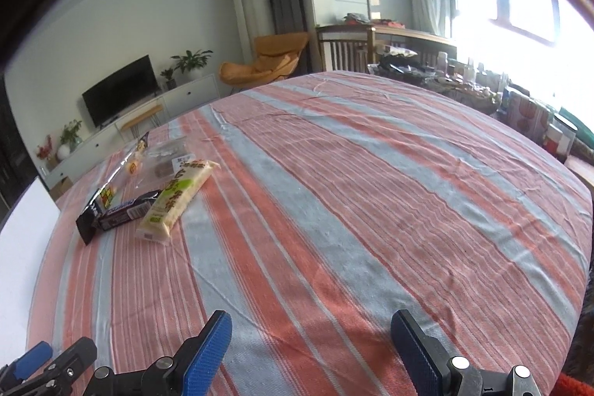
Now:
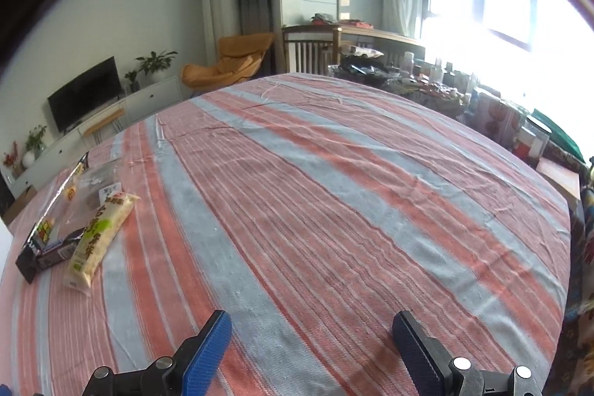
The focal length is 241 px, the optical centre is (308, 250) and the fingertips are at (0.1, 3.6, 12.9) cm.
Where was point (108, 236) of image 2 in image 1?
[189, 194]
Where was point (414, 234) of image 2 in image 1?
[462, 200]
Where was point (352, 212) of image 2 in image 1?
[413, 180]
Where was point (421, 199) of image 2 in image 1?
[465, 175]
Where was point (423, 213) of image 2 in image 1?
[467, 185]
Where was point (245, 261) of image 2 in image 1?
[330, 211]
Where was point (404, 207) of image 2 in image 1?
[452, 180]
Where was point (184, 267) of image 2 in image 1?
[273, 216]
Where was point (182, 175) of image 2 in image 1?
[256, 150]
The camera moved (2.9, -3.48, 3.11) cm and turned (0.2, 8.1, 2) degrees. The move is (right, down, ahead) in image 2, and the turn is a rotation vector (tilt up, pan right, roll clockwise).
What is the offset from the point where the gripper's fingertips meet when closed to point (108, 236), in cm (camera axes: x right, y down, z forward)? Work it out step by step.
Match in image 1: (189, 194)
Lens distortion: too large to triangulate
Estimated depth ~ 14.8 cm
Right of the camera ~ -16.5 cm
Down from the camera ~ -1.1 cm
Offset = (right, down, depth) - fingertips = (-16.5, -1.1, 14.8) - (0.1, 3.6, 12.9) = (-16.6, -4.7, 1.9) cm
Between the fingers? no
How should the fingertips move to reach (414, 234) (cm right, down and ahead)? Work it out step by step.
Match in image 1: (462, 200)
Lens distortion: too large to triangulate
Estimated depth ~ 15.3 cm
Right of the camera ~ 7.3 cm
Down from the camera ~ -1.0 cm
Offset = (right, down, depth) - fingertips = (7.3, -1.0, 15.3) - (0.1, 3.6, 12.9) = (7.2, -4.6, 2.4) cm
Between the fingers? no
